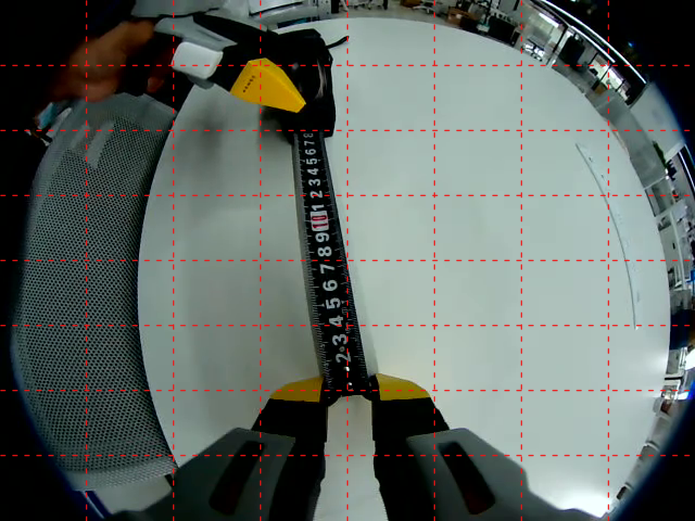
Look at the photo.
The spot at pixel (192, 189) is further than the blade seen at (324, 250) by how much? 3.1 cm.
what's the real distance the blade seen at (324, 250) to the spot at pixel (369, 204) 4.9 cm.
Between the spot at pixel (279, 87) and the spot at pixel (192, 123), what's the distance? 17.8 cm.
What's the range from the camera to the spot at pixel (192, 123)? 18.4 cm.
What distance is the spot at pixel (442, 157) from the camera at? 16.1 cm.
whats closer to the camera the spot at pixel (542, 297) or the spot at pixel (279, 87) The spot at pixel (279, 87).
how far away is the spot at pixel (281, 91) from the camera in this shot 10.5 cm.
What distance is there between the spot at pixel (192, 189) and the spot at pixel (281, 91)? 11.7 cm.
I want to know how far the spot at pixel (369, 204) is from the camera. 15.1 cm.
